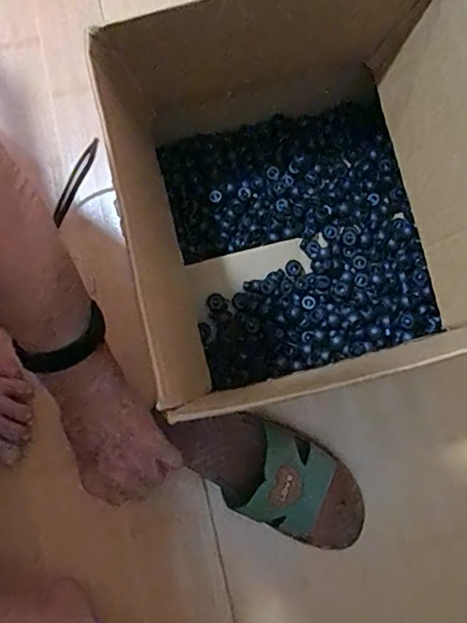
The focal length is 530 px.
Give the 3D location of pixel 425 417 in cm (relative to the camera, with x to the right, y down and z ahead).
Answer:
(20.6, 11.1, 57.7)

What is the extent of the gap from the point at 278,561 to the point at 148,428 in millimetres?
204

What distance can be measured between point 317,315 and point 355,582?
271 millimetres

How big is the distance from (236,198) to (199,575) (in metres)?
0.382

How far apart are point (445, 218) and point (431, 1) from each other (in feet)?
0.589

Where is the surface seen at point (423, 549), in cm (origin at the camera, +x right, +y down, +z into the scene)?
(19.6, 24.0, 57.1)

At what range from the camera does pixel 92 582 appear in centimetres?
56.4

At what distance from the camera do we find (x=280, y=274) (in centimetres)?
55.2

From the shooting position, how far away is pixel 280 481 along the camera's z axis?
1.682ft

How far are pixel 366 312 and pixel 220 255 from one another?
162 mm

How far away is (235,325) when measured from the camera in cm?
55.0

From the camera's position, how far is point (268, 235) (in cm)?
56.5

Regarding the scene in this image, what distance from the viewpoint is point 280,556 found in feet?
1.879

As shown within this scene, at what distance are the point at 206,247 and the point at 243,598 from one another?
0.347 metres

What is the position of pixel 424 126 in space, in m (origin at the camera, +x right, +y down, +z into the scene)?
(0.169, -0.163, 0.445)

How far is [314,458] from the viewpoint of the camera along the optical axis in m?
0.527

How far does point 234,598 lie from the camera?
0.560 metres

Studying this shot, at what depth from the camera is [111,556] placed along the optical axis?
22.37 inches
